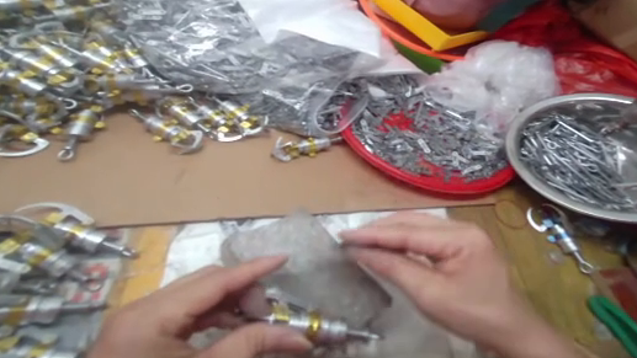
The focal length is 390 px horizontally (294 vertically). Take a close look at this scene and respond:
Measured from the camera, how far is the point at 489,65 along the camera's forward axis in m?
0.451

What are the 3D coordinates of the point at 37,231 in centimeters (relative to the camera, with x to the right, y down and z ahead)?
(-17.4, 3.8, 29.5)

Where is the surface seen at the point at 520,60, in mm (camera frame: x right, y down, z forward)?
(255, -195, 434)

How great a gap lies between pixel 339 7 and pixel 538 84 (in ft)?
0.942

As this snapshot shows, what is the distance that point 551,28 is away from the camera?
470 mm

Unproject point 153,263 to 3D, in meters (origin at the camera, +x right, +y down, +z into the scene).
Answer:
(-0.116, 0.076, 0.334)

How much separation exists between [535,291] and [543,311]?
2.0 cm

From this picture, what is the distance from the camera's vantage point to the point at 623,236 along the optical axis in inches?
16.18

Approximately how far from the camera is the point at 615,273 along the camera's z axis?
388 mm

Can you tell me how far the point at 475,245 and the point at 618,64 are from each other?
0.449m

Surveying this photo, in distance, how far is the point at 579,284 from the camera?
38.3cm

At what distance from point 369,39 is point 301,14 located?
12.7cm

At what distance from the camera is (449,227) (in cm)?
23.2

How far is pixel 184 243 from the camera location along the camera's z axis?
344 mm

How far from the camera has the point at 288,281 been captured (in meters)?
0.286

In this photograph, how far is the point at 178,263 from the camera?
1.106 feet
